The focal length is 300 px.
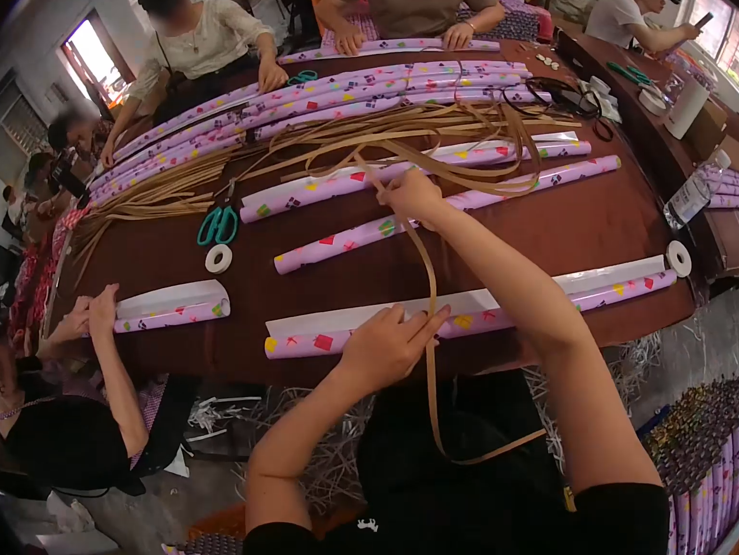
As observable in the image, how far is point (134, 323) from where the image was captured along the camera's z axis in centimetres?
44.4

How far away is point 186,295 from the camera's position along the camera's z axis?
442 millimetres

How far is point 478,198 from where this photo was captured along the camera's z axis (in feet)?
1.390

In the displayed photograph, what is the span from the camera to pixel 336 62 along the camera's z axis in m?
0.733

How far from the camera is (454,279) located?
0.404m

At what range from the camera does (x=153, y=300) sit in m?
0.460

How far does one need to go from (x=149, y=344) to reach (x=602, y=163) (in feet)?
3.491

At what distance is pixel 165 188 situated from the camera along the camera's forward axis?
0.592 m

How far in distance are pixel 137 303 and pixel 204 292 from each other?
0.212 m

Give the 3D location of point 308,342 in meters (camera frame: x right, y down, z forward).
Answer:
(-0.080, 0.085, 0.378)

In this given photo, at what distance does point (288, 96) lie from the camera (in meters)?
0.566

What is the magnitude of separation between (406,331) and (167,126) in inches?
39.35

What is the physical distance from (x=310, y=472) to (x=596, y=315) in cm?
109.6

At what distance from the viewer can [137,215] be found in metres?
0.566

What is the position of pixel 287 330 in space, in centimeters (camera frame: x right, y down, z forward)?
(-11.2, 7.2, 38.7)

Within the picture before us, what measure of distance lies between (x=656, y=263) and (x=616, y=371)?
883mm

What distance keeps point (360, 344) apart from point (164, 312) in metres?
0.369

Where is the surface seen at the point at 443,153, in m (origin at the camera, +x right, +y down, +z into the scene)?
(0.126, -0.214, 0.466)
